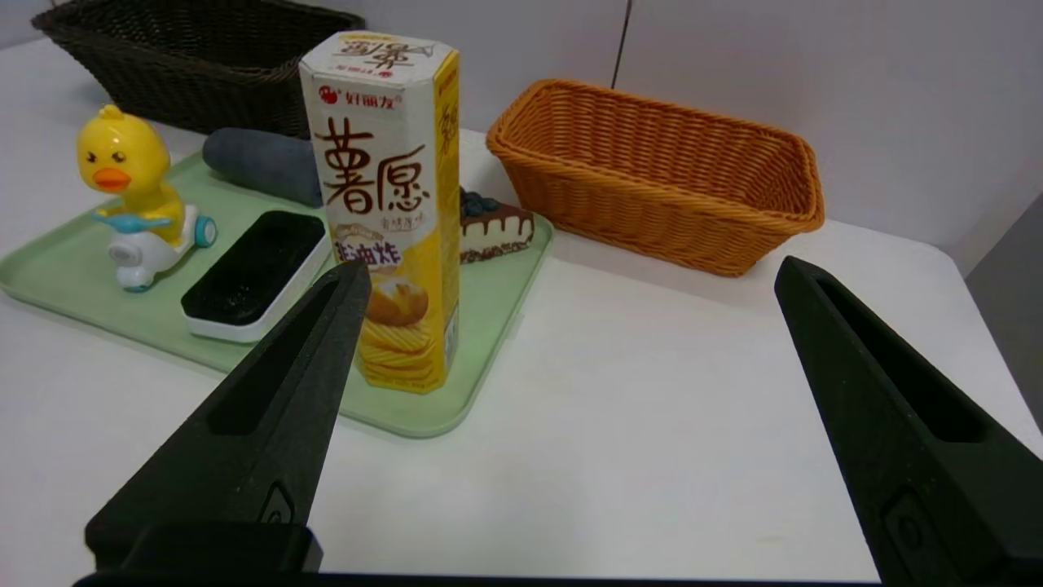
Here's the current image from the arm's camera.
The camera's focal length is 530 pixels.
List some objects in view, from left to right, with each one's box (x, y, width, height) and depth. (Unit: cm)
- green tray: [0, 154, 553, 284], 41.1 cm
- dark brown wicker basket: [33, 0, 331, 138], 48.2 cm
- yellow duck toy: [77, 104, 108, 144], 35.2 cm
- dark gray cloth roll: [202, 128, 121, 80], 48.0 cm
- yellow snack box: [300, 31, 160, 362], 22.1 cm
- chocolate cake slice: [460, 188, 75, 75], 44.9 cm
- orange wicker basket: [486, 80, 339, 196], 58.4 cm

